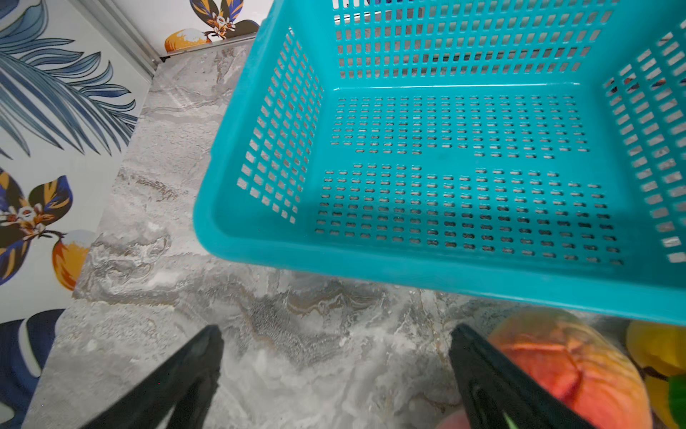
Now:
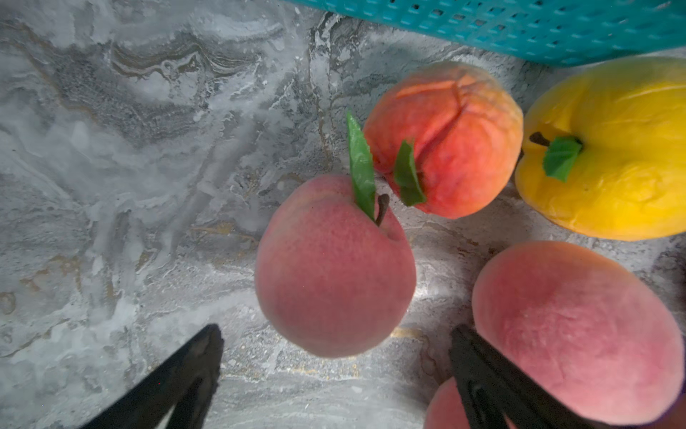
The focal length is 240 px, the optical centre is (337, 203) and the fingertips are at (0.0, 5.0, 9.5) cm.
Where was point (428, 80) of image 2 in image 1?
[539, 340]
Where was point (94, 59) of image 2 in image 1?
[277, 304]
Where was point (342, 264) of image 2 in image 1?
out of view
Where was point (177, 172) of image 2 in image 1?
[327, 392]
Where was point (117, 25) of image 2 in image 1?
[292, 280]
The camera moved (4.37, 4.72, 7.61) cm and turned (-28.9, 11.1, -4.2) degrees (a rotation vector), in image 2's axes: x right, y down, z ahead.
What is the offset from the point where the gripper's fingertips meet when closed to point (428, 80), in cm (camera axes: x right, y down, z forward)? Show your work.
Same point in image 1: (539, 340)
Lens distortion: small, but non-square pixels can throw off triangulation
Estimated depth ≈ 9.9 cm
Right of the camera ≈ 3.8 cm
Down from the camera ≈ -4.8 cm
Offset = (right, down, depth) − fingertips = (3.8, -4.8, 9.9) − (0.0, 5.0, 9.5) = (3.8, -9.8, 0.4) cm
Would the fingertips close on that exact spot? no
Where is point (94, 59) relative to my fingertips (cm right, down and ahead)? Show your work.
Same point in image 1: (277, 304)
Lens distortion: small
With the camera's turn undone = (277, 304) rotated by (28.9, -11.1, 4.2) degrees = (227, 173)
Disparity in x = 227 − 94 = 133 px
Pixels from centre = 227 − 337 = -110 px
Depth = (focal length × move right − pixels from centre × move ahead) ÷ disparity = (240 × 4.37 − (-110) × 7.61) ÷ 133 = (1048.8 − (-837.1)) ÷ 133 = 1885.9 ÷ 133 = 14.2 cm
Right of the camera ≈ -14.4 cm
Down from the camera ≈ -8.0 cm
Offset = (right, down, depth) − fingertips = (-14.4, -8.0, 14.2) − (0.0, 5.0, 9.5) = (-14.4, -13.0, 4.7) cm
Would the fingertips close on that exact spot? no
